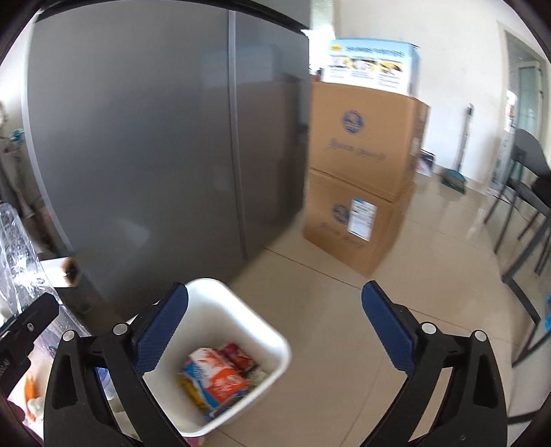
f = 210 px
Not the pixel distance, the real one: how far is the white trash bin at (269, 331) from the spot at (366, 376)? 36.5 cm
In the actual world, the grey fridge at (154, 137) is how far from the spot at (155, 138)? 0.2 cm
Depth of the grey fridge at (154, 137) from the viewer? 29.9 cm
